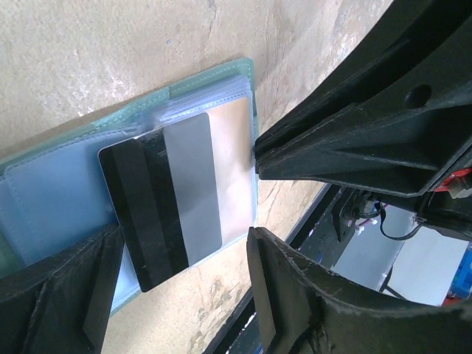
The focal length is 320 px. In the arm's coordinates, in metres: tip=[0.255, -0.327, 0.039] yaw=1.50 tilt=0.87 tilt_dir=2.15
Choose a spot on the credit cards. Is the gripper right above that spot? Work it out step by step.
Credit cards: pixel (164, 199)
Spot straight below the gripper: (164, 219)
Offset right in the picture ≈ 0.000 m
Offset up in the picture ≈ 0.011 m
Picture right, in the arm's axes = (cos(yaw), sin(yaw)) = (cos(1.50), sin(1.50)) = (0.071, 0.997)
Picture up, in the arm's axes = (-sin(yaw), cos(yaw)) = (-0.997, 0.071)
Move = offset right · picture right + offset up · picture up = 0.000 · (0.071, 0.997) + 0.011 · (-0.997, 0.071) = (-0.011, 0.001) m
New position = tip + move = (0.255, -0.327) + (-0.011, 0.001) = (0.244, -0.326) m
Distance to move = √((-0.011)² + 0.001²) = 0.011 m
Lined up (within 0.02 m)? 0.011 < 0.02, so yes
